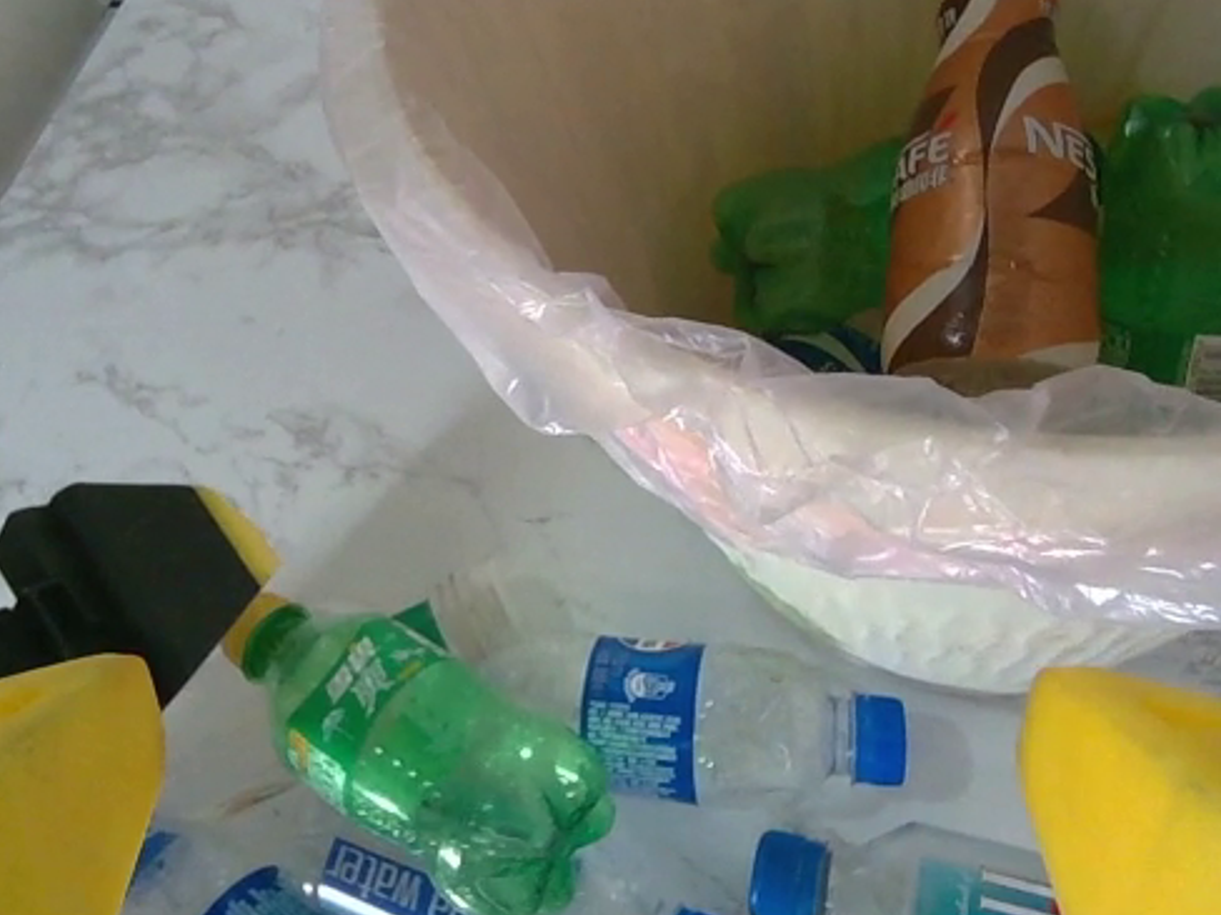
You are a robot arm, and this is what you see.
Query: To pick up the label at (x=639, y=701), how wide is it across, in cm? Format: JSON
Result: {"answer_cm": 4}
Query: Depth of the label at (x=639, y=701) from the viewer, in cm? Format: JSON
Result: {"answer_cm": 35}
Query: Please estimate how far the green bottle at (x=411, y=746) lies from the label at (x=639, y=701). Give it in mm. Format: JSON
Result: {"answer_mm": 83}
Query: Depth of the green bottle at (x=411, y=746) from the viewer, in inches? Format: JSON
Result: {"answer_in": 12}
